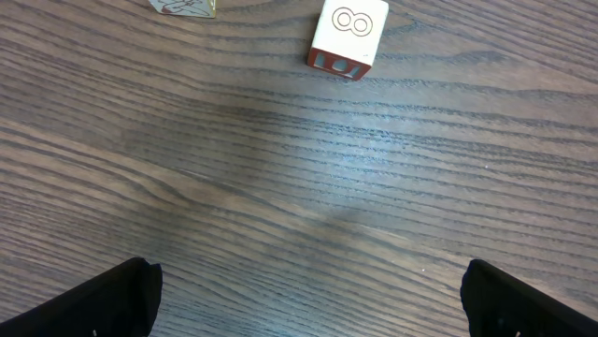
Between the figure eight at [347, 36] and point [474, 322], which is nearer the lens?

Point [474, 322]

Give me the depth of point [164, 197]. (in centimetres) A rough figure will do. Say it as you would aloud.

Seventeen centimetres

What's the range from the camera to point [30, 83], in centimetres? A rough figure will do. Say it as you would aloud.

Sixteen centimetres

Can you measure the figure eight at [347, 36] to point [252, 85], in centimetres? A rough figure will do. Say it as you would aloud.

Six centimetres

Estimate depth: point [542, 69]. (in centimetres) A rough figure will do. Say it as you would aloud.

Eighteen centimetres

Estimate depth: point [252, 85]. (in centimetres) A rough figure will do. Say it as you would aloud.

Seventeen centimetres

